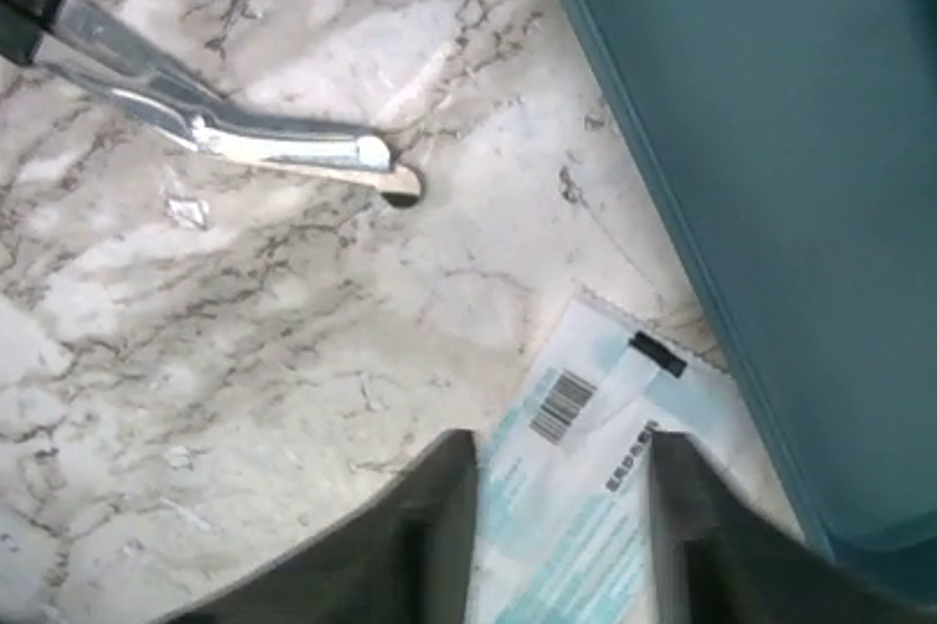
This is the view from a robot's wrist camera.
The z-distance from the camera to the blue packet at pixel (583,518) is 250 mm.
